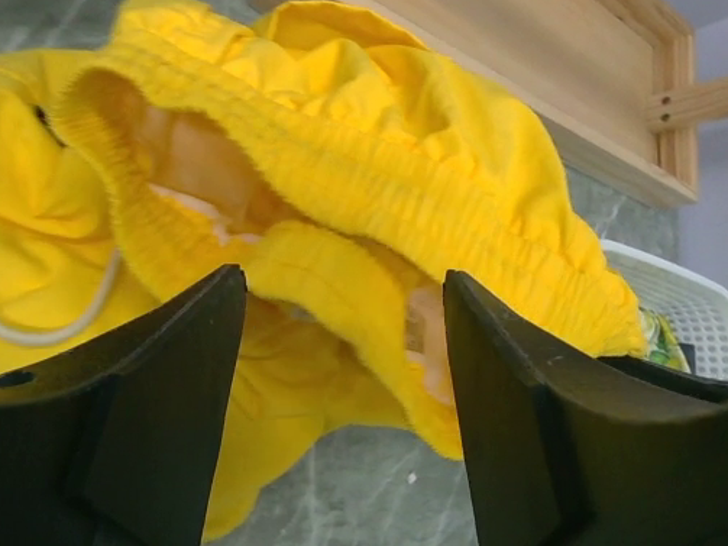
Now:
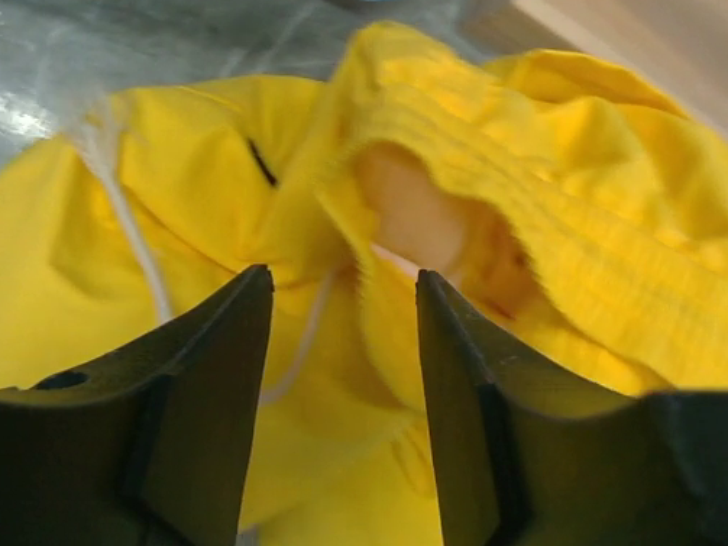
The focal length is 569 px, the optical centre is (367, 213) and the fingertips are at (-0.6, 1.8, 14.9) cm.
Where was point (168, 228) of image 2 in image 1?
out of view
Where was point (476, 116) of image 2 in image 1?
[217, 57]
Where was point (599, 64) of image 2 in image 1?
[345, 8]
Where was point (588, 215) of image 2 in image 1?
[320, 127]
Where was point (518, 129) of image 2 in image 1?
[260, 66]
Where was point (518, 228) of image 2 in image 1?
[239, 137]
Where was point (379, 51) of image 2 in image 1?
[125, 5]
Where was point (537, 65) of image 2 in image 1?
[294, 13]
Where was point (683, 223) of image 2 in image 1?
[415, 130]
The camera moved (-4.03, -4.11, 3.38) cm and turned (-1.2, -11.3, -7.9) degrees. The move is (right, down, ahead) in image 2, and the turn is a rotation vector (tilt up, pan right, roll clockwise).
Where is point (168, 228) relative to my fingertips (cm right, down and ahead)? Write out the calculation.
In image 1: out of view, so can't triangulate
Depth by eye ≈ 22.7 cm
Right of the camera = (x - centre x) × depth / focal length = (168 - 367) × 22.7 / 569 = -7.9 cm
Down from the camera = (y - centre y) × depth / focal length = (228 - 213) × 22.7 / 569 = 0.6 cm
From the fingertips = (right, down, depth) - fingertips = (-7.9, 0.6, 22.7) - (-0.6, 1.8, 14.9) = (-7.3, -1.2, 7.8) cm
Is that point where the fingertips would close? no
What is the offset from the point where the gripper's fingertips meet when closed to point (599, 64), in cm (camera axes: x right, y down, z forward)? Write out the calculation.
In image 1: (345, 8)
Lens distortion: small
With the camera's turn undone = (345, 8) rotated by (1.2, 11.3, 7.9) degrees = (488, -2)
Disparity in x = 488 - 599 = -111 px
Pixels from centre = 488 - 367 = 121 px
Depth = (focal length × move right - pixels from centre × move ahead) / disparity = (569 × (-4.03) - 121 × 3.38) / (-111) = (-2293.07 - 408.98) / (-111) = -2702.05 / (-111) = 24.3 cm
Right of the camera = (x - centre x) × depth / focal length = (599 - 367) × 24.3 / 569 = 9.9 cm
Down from the camera = (y - centre y) × depth / focal length = (64 - 213) × 24.3 / 569 = -6.4 cm
From the fingertips = (right, down, depth) - fingertips = (9.9, -6.4, 24.3) - (-0.6, 1.8, 14.9) = (10.5, -8.2, 9.4) cm
Is that point where the fingertips would close? no
